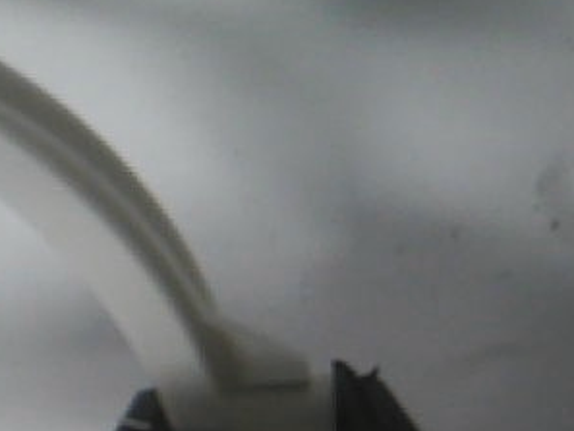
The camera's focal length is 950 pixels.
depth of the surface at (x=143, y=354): 10 cm.
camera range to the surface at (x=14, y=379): 18 cm.
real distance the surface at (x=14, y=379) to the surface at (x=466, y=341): 8 cm.
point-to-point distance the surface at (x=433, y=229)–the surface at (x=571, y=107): 3 cm.
